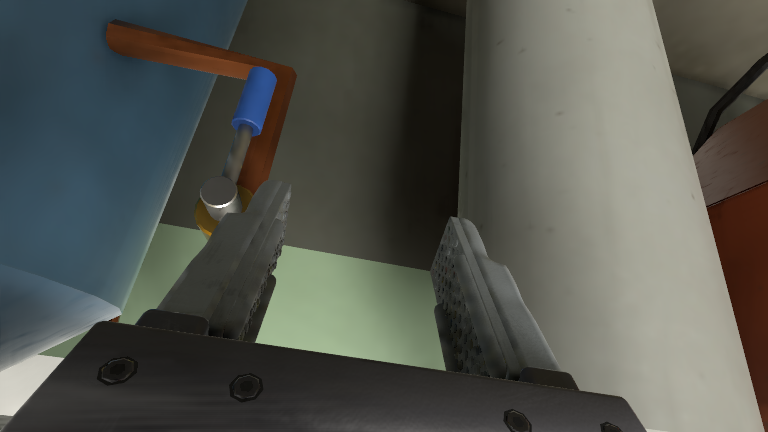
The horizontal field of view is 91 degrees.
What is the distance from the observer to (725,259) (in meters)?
0.53

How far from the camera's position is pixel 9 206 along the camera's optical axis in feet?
0.83

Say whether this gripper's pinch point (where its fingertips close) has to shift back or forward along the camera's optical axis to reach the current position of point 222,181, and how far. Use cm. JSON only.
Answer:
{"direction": "forward", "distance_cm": 7.5}

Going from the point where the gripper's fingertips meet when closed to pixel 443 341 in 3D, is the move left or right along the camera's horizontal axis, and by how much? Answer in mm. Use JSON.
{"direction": "right", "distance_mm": 27}

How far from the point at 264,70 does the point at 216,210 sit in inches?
4.31

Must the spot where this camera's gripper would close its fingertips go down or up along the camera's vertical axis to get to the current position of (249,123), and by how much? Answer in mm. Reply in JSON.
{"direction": "up", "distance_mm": 67}

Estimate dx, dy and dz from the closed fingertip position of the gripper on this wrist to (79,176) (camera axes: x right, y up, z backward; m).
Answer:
(-0.231, 0.037, -0.145)

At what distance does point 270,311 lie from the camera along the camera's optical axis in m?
0.81

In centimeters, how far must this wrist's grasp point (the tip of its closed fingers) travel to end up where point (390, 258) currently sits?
76.7

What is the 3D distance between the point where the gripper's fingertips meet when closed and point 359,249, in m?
0.76

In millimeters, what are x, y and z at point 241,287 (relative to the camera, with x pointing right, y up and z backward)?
(-33, -17, -89)

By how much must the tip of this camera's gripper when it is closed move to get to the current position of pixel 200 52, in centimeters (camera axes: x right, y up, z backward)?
(-14.8, 14.4, -16.9)

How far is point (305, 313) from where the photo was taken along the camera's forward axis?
0.82 m

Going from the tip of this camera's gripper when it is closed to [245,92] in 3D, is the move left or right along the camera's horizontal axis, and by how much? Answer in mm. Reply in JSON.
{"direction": "left", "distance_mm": 87}

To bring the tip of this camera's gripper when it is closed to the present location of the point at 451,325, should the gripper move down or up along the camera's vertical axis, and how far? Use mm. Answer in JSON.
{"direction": "down", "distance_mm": 30}

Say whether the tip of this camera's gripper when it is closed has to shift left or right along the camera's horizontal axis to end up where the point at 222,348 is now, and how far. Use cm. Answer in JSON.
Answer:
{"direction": "left", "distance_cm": 1.8}

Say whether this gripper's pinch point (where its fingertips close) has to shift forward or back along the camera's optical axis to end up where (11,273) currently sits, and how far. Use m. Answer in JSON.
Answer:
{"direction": "forward", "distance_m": 0.105}

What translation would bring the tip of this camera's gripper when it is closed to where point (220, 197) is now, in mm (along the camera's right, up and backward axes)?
(-89, 17, -70)
